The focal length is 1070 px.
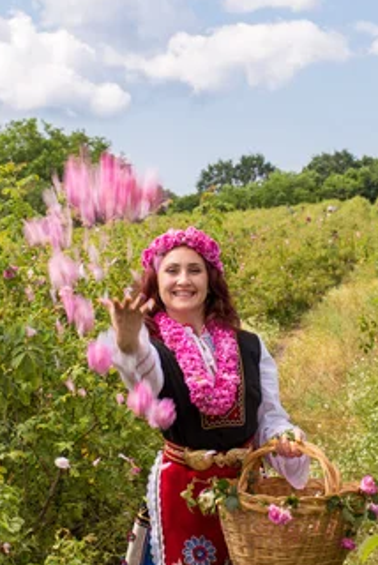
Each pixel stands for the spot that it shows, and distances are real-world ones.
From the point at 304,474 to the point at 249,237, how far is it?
11.3 m

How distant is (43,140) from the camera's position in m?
34.5

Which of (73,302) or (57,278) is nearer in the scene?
(57,278)

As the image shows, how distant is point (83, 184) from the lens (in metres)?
2.34

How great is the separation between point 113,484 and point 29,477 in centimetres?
35

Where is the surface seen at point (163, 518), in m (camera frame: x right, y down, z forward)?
(-0.07, 0.61, 2.84)

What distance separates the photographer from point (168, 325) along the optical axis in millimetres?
2946

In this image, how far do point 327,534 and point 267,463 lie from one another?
820mm

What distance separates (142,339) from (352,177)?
89.0 ft

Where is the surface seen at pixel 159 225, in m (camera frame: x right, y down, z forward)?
(-0.18, -0.36, 6.76)

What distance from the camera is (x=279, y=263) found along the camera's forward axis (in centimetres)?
1300

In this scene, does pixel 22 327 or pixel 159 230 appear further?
pixel 159 230

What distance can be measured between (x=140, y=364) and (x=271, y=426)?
42 centimetres

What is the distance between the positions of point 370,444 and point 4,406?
293 centimetres

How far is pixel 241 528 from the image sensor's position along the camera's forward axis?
99.3 inches

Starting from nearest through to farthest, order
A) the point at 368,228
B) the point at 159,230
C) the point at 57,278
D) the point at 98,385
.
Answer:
the point at 57,278 < the point at 98,385 < the point at 159,230 < the point at 368,228

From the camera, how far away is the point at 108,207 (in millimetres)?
2322

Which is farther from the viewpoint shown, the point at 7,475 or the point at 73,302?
the point at 7,475

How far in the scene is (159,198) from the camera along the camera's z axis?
2398mm

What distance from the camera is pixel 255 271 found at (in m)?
12.6

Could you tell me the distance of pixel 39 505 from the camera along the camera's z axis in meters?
4.50

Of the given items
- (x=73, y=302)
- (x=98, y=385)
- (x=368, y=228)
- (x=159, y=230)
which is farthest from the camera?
(x=368, y=228)

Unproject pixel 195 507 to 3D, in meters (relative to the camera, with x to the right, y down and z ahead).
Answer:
(0.02, 0.58, 2.79)
